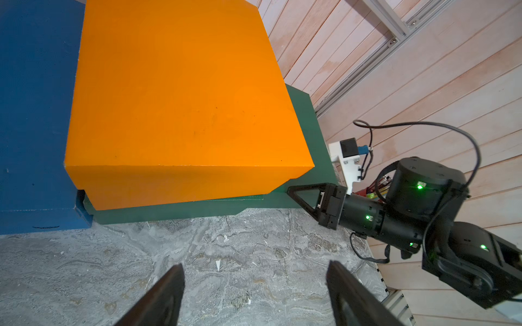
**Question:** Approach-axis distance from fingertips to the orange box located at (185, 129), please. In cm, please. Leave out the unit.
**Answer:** 10.8

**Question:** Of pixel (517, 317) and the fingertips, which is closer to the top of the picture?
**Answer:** the fingertips

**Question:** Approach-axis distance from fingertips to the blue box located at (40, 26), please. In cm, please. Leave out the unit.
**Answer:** 25.7

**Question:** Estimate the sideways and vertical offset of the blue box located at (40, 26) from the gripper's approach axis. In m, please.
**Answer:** 0.310 to the left, then 0.138 up

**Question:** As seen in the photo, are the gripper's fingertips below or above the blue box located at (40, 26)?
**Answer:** below

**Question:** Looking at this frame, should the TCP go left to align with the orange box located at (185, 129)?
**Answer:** yes

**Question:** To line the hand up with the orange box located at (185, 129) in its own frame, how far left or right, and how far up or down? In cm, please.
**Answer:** 6.8 to the left, then 3.8 up

